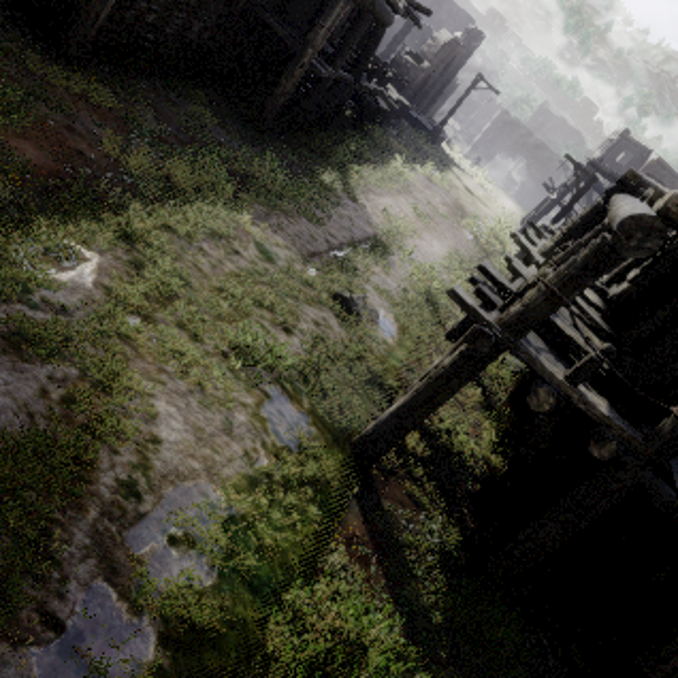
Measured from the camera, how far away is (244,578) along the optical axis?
6521 mm

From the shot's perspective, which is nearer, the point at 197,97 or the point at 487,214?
the point at 197,97

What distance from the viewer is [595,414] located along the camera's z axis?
317 inches

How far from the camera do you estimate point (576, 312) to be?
12.2 meters

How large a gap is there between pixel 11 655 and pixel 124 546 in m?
1.22

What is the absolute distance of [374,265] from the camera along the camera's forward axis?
15800mm

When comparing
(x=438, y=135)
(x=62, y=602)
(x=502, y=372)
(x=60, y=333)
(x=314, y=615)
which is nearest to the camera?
(x=62, y=602)

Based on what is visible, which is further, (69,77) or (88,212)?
(69,77)

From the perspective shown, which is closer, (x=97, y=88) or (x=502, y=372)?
(x=97, y=88)

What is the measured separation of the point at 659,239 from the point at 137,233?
276 inches

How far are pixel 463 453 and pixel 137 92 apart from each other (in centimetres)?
961

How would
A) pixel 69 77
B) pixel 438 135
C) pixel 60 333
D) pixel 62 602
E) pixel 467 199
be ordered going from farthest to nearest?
pixel 438 135, pixel 467 199, pixel 69 77, pixel 60 333, pixel 62 602

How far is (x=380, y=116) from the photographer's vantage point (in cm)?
2872

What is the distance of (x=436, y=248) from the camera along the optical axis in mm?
20176

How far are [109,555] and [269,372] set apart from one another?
397 cm

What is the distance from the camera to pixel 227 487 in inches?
282

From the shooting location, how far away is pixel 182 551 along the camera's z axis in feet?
20.5

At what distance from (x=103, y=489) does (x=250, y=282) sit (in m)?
5.50

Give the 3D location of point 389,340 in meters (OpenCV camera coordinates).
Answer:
(1.04, 0.00, 13.13)

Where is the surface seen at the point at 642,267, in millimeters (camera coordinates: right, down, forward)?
(8249, -1944, 17312)

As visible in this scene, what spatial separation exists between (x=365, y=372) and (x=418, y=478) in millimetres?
2011

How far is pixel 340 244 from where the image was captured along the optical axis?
1548cm

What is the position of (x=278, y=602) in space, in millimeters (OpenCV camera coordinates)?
(-506, 2437, 6617)
